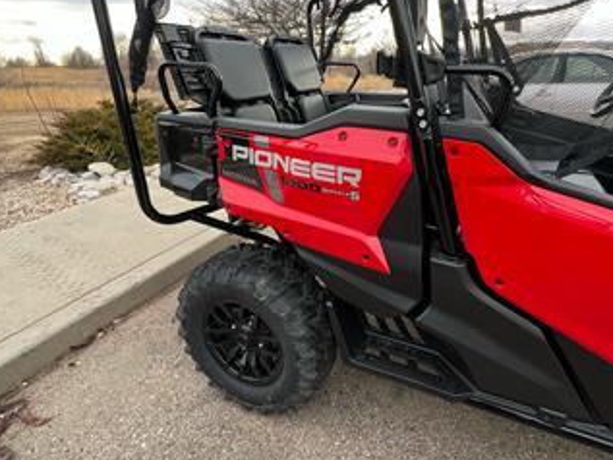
Q: Estimate the actual length of the pioneer decal @ (x=296, y=167).
A: approximately 48 centimetres
Q: How far off is the pioneer decal @ (x=296, y=167) from the red body panel @ (x=323, y=201)?
A: approximately 16 centimetres
Q: From the camera, how far is the black side step @ (x=395, y=350)?
A: approximately 216 centimetres
